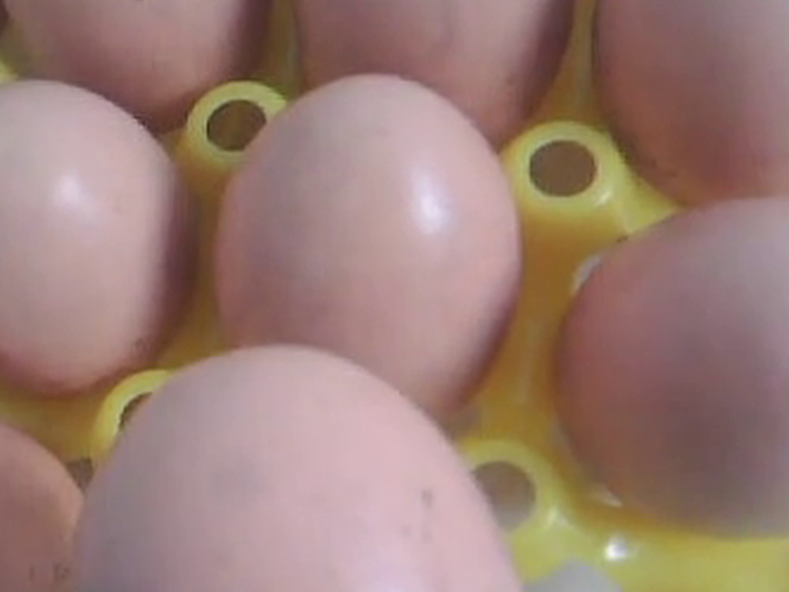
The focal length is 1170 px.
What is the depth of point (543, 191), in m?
0.166
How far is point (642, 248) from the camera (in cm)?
14.5
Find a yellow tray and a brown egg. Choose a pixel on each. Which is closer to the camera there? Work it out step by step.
Yellow tray: at (578, 196), depth ~ 16.1 cm
Brown egg: at (752, 360), depth ~ 13.0 cm
Depths: 13.0 < 16.1
Answer: brown egg
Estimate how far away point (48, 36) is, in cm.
17.2
